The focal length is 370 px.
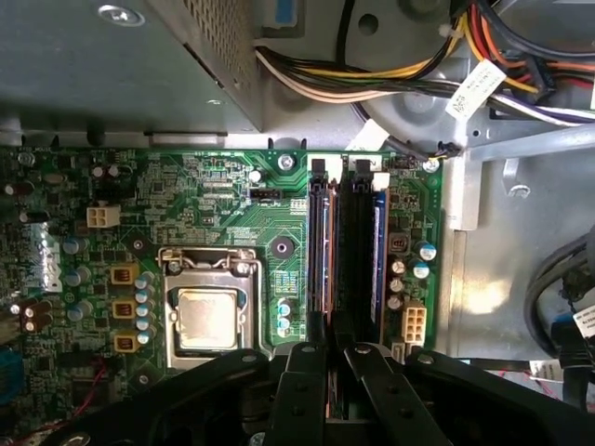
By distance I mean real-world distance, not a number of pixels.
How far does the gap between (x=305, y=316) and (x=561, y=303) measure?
0.482 ft

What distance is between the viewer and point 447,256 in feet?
0.654

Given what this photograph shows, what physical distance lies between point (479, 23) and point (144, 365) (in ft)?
0.738

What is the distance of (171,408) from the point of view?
8.4cm

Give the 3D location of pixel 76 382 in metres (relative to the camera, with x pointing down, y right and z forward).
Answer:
(0.086, -0.122, 0.200)

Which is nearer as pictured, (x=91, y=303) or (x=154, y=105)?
(x=154, y=105)

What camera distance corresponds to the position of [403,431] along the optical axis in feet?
0.239

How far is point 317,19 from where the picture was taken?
7.22 inches

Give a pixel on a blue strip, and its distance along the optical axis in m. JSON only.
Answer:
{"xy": [375, 251], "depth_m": 0.162}

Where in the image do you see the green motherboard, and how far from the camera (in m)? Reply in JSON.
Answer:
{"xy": [223, 195], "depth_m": 0.186}

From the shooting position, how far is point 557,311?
0.207 metres

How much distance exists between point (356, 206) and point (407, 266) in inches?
1.73

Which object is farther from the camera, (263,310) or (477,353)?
(477,353)

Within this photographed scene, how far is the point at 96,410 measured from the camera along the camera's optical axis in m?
0.202

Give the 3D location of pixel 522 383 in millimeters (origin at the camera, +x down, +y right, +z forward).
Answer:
(89, 128, 207)

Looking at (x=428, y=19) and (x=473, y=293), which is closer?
(x=428, y=19)

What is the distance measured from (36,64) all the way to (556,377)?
0.234m

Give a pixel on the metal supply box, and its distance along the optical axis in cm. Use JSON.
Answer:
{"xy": [140, 65], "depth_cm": 7.9}

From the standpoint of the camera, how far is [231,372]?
10.0 cm

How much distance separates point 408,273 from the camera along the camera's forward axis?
0.607ft
